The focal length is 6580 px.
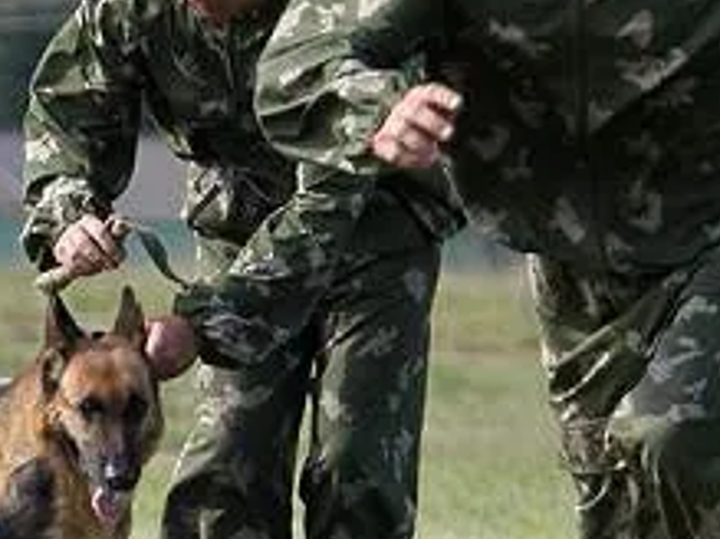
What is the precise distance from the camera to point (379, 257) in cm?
1531

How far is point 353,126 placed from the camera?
37.0 feet

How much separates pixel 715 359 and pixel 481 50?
739mm

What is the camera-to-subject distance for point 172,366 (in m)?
12.7

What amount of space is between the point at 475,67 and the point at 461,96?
0.20ft

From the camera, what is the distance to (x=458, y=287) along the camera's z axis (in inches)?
2363

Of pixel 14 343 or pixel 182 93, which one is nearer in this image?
pixel 182 93

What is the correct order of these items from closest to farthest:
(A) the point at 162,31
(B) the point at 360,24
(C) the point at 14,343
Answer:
(B) the point at 360,24
(A) the point at 162,31
(C) the point at 14,343

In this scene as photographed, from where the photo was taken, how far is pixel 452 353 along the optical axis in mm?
45790

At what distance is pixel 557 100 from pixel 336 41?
0.52 metres

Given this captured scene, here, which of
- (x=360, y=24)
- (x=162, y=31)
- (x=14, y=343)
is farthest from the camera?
(x=14, y=343)

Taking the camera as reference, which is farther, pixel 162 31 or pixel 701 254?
pixel 162 31

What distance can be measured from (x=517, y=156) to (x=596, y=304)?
1.22 feet

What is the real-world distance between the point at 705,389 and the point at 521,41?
71 centimetres

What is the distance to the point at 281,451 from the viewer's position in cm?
1563

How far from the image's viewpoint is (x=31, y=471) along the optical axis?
13.7 metres

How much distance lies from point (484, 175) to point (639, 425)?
79 centimetres

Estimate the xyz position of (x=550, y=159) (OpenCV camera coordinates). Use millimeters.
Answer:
(349, -202, 12068)

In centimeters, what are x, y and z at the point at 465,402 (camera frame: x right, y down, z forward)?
(60, 76, 3768)

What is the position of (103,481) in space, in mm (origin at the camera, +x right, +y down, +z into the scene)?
(-621, 514, 15947)

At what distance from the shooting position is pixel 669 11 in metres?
11.5

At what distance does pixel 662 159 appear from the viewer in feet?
39.1
